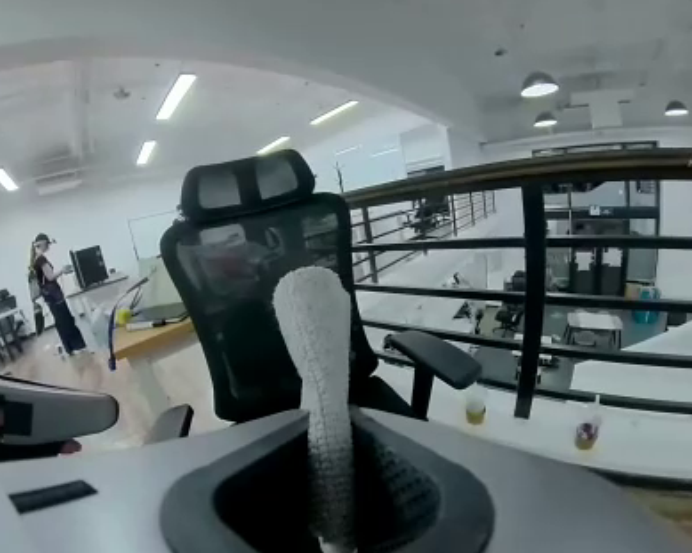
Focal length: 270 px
Q1. Work out how far the point at <561, 271> is from the camera's viewpoint. Use m. Digits only.
A1. 5.01

Q2. Find the depth of the point at <120, 264>. Use m. Digits only.
A2. 4.19

Q3. Depth estimate for the point at <200, 118>, please. Use m. Digits only.
A3. 3.65

Q4. What's the as-the-crow-flies distance from the point at <561, 271> to the point at <331, 114> in m? Digits only.
A4. 5.71

